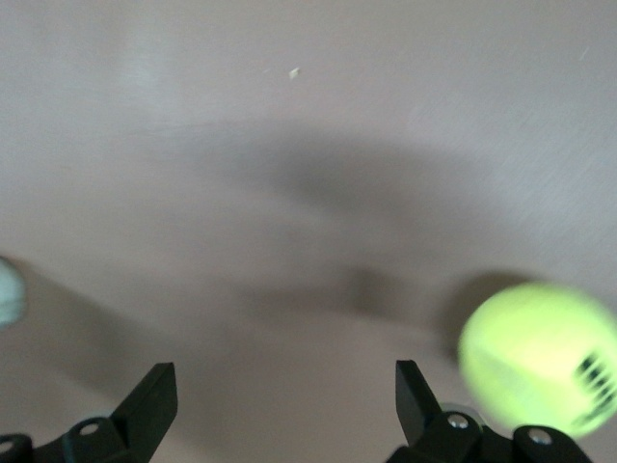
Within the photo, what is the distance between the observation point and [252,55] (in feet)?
0.77

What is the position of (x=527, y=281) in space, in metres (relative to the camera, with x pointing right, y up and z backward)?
(0.120, -0.027, -0.204)

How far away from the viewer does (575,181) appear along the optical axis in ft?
0.62

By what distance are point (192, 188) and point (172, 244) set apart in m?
0.05

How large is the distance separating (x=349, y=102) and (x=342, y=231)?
0.08m

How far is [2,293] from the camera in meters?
0.32

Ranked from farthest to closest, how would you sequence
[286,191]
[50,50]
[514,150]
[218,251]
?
[50,50], [218,251], [286,191], [514,150]

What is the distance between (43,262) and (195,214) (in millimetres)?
165

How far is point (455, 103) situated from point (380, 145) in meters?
0.05

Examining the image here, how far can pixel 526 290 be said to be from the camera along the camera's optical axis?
17.6 cm

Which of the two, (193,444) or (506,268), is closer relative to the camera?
(506,268)

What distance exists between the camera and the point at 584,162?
0.19 m

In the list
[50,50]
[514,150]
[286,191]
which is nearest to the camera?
[514,150]

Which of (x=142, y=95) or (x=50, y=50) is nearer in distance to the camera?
(x=142, y=95)

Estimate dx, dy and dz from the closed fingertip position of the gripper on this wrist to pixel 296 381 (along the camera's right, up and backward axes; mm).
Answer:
(1, -44, -95)

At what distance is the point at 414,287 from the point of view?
0.736ft

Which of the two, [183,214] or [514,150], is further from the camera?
[183,214]

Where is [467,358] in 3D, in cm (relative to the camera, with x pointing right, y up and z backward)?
(7.9, -6.3, -18.7)

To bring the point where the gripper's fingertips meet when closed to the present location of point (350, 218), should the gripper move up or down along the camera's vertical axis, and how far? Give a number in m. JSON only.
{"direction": "up", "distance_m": 0.069}

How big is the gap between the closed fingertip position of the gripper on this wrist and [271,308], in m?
0.10

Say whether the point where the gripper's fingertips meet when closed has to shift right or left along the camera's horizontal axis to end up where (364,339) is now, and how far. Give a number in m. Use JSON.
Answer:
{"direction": "right", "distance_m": 0.046}

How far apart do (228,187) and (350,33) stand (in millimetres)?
122

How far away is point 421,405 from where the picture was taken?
115 mm

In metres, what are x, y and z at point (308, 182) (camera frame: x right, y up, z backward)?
(-0.001, 0.032, -0.236)

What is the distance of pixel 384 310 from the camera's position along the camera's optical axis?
232 mm

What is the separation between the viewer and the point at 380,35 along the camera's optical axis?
0.21 meters

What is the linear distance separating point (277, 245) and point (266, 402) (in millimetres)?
117
